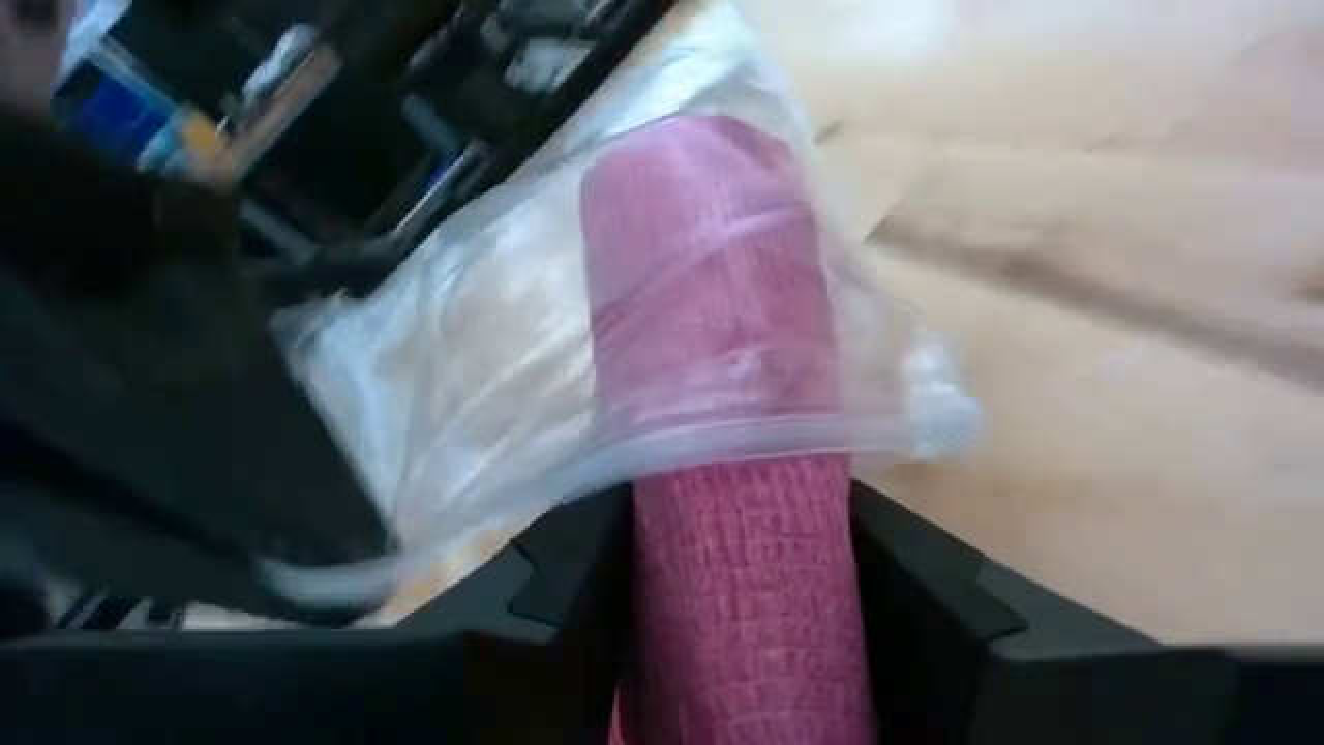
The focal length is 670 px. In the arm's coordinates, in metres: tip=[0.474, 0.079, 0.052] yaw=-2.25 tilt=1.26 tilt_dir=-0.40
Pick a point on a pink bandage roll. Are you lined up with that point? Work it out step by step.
Pink bandage roll: at (712, 290)
Spot straight below the gripper: (730, 488)
Gap right in the image ≈ 0.020 m (measured parallel to the ground, though from here the point appears left of the landing spot)
Gap up in the image ≈ 0.007 m
Image right, in the arm's axes = (cos(yaw), sin(yaw)) = (cos(-2.25), sin(-2.25)) = (-0.628, -0.778)
Image up, in the arm's axes = (-sin(yaw), cos(yaw)) = (0.778, -0.628)
Move = gap right × image right + gap up × image up = 0.020 × (-0.628, -0.778) + 0.007 × (0.778, -0.628) = (-0.007, -0.020) m
Target = tip + move = (0.474, 0.079) + (-0.007, -0.020) = (0.467, 0.059) m
Length of the move = √((-0.007)² + (-0.020)²) = 0.021 m
Lined up (within 0.02 m)? 0.021 ≥ 0.02, so no
